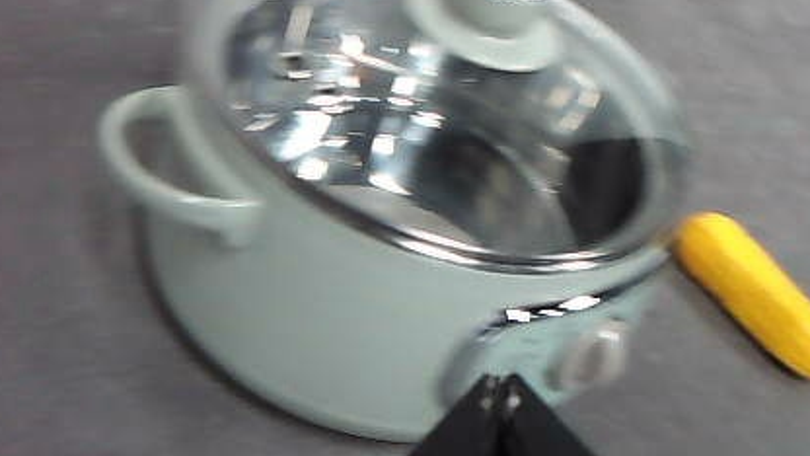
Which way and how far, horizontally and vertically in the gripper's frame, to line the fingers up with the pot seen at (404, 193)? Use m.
It's 0.057 m left and 0.096 m down in the gripper's frame.

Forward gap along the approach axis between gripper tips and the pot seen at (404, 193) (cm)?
38.7 cm.

